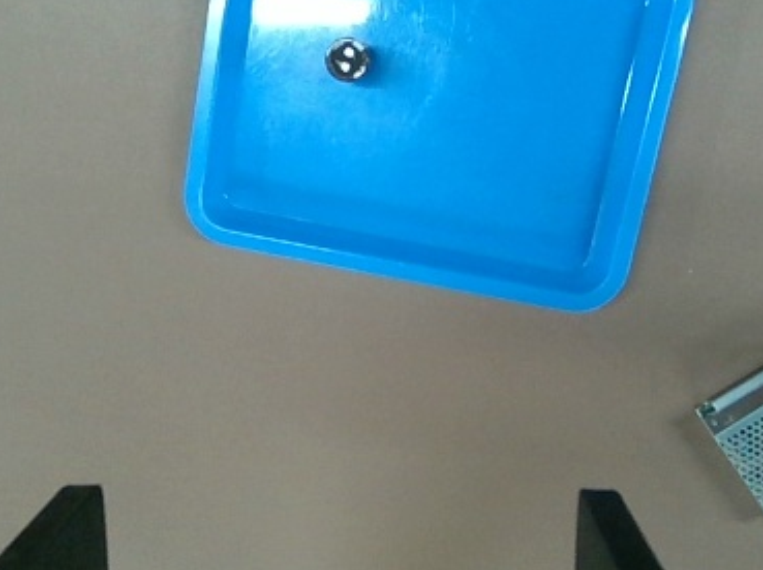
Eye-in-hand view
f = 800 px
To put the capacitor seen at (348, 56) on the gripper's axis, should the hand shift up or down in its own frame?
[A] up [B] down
[A] up
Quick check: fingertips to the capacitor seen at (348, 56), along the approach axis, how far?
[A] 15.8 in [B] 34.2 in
[A] 15.8 in
